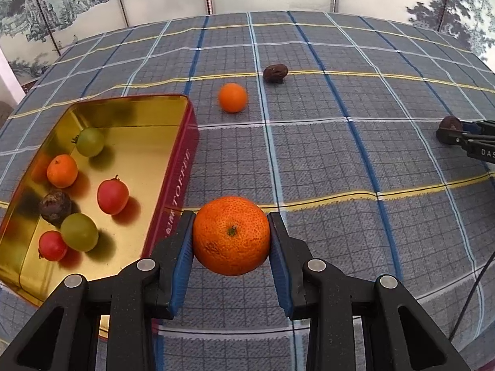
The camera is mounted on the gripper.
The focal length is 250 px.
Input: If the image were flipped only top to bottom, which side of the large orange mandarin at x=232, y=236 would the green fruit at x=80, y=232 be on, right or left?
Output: left
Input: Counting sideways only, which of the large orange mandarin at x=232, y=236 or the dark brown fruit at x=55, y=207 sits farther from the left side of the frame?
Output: the large orange mandarin
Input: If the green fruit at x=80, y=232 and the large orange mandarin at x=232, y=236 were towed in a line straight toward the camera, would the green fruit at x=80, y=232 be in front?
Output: no
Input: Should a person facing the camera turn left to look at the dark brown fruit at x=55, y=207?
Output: no
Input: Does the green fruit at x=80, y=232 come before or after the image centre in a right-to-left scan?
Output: after
